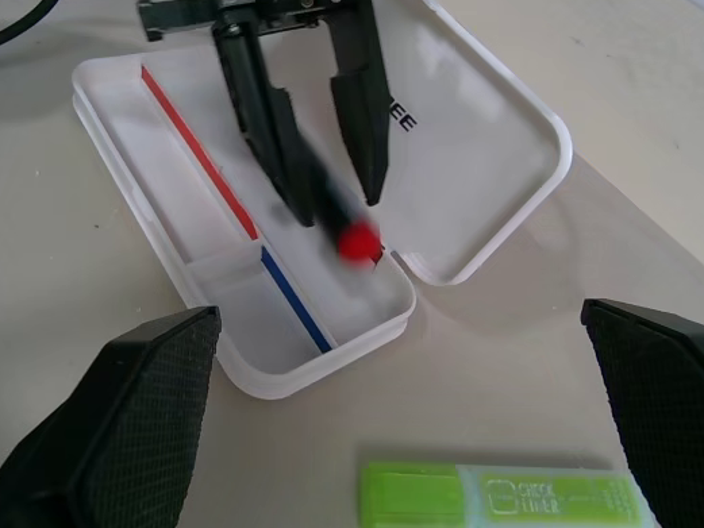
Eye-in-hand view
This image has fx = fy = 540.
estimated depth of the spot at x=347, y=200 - 26.6cm.
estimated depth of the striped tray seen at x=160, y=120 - 28.4cm.
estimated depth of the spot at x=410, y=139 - 25.0cm.
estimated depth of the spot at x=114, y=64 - 27.2cm.
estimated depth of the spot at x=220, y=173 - 25.6cm.
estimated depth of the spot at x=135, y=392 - 6.7cm.
